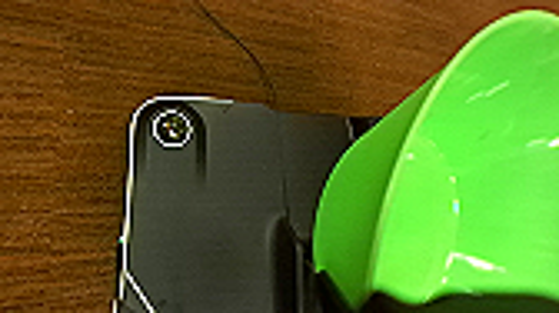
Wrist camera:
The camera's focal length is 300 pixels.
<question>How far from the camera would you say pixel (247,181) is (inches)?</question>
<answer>Looks like 18.4 in.</answer>
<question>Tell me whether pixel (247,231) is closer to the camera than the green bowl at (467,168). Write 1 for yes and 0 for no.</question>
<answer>0</answer>
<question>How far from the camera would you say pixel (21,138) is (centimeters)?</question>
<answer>Somewhere near 53.3 cm.</answer>
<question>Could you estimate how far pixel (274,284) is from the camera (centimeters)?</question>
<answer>It's roughly 43.3 cm from the lens.</answer>
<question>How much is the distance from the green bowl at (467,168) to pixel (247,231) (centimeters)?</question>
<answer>Roughly 33.3 cm.</answer>
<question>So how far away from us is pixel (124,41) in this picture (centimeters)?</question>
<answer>Pixel (124,41) sits about 62.8 cm away.</answer>
